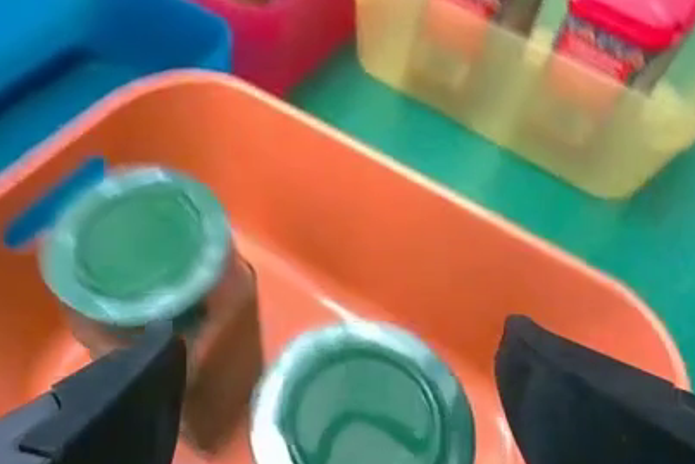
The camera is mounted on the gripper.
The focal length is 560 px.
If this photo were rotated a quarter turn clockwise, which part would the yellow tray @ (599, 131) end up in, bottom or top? Bottom
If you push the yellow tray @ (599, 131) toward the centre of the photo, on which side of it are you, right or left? Right
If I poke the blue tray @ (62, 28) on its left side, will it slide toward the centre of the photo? Yes
